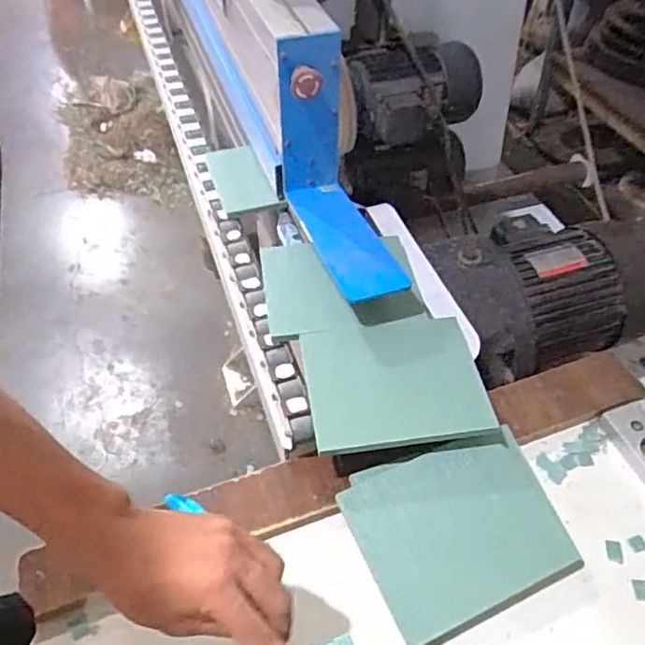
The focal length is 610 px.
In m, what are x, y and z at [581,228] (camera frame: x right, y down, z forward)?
(0.404, -0.146, 0.952)

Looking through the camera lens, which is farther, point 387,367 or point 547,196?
point 547,196

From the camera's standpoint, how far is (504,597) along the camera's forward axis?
576mm

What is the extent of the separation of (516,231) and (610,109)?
1.553m

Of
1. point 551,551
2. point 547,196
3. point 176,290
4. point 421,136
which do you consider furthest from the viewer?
point 176,290

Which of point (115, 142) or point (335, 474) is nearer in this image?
point (335, 474)

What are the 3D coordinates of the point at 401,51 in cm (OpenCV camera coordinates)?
(11.9, -40.9, 92.4)

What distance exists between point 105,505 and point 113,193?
82.40 inches

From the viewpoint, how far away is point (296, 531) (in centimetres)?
62.8

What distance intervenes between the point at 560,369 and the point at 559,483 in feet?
0.481

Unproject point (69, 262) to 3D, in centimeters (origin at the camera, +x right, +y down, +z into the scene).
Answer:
(-88.7, -21.1, 214.5)

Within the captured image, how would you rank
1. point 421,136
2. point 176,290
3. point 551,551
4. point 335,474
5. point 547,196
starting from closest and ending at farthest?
point 551,551
point 335,474
point 421,136
point 547,196
point 176,290

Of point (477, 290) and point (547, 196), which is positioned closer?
point (477, 290)

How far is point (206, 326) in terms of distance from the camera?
1875 millimetres

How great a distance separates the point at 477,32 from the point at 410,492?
90.6cm

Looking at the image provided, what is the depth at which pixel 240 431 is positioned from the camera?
64.97 inches

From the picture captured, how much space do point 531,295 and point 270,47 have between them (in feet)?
1.575

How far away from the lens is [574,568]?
594mm

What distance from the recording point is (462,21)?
3.622ft

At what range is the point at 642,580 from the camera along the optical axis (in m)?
0.596

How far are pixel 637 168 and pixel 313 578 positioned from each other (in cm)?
221.8

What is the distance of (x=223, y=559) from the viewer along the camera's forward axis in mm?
416

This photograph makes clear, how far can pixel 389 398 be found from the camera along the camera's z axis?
2.162 ft
